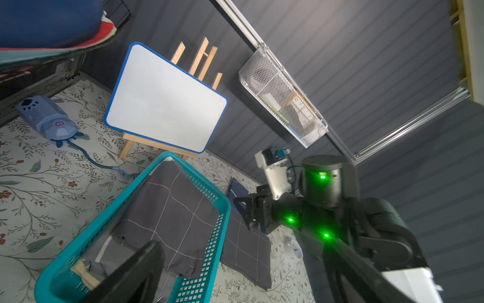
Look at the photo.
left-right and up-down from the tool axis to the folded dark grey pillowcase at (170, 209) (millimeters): left 168, down 210
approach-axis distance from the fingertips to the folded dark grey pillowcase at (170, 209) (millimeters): 238
